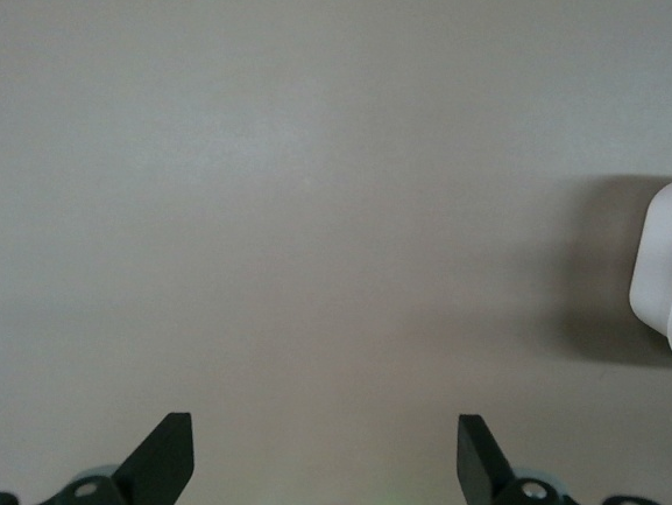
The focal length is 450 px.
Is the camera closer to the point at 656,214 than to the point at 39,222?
yes
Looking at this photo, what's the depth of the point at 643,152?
about 0.568 metres
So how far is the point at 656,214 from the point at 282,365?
about 0.530 metres
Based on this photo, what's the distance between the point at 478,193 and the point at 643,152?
about 0.216 metres
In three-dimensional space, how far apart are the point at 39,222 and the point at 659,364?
about 0.898 metres
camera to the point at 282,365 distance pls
about 0.652 metres
